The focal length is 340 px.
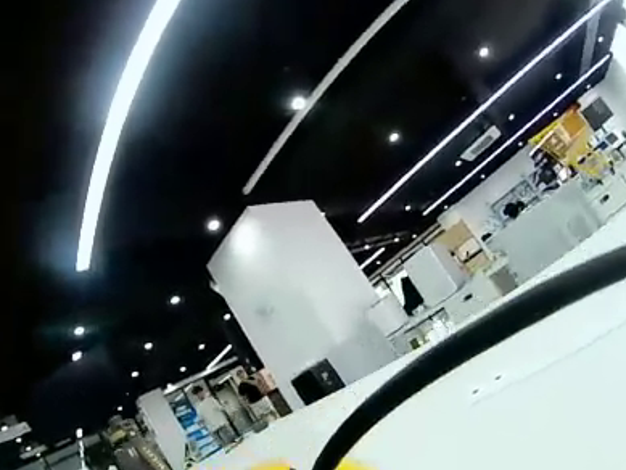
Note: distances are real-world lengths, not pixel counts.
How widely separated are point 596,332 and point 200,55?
2517mm

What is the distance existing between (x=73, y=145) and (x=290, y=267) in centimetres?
211.7

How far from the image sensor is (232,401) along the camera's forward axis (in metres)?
4.574

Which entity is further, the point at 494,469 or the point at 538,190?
the point at 538,190

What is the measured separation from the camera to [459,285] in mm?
2278

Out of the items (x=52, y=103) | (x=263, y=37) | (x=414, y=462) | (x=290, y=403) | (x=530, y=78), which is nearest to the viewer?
(x=414, y=462)

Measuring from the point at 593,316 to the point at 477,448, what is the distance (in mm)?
225

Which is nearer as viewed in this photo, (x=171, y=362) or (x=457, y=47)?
(x=457, y=47)

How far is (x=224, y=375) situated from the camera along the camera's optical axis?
4.641 meters

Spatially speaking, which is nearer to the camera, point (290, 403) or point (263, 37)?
point (263, 37)

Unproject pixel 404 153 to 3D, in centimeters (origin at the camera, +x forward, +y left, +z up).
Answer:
(480.0, -133.2, 123.0)

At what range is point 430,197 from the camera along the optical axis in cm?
542.3

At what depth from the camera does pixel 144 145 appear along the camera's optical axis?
7.883 ft

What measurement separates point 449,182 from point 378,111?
7.446 ft

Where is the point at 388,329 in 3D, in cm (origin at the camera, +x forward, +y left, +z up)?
(256.8, -60.4, -73.3)

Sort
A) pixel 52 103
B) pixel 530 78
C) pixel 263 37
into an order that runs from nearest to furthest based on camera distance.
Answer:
pixel 52 103, pixel 263 37, pixel 530 78

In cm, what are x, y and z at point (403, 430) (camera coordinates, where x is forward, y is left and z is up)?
(39.6, -12.6, -26.2)

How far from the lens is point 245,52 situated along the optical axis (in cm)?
226.1

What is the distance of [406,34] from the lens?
2.826 m

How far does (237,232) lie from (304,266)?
79.0cm

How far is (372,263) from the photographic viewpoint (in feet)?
17.203

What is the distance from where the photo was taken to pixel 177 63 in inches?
79.32

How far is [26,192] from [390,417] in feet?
8.919
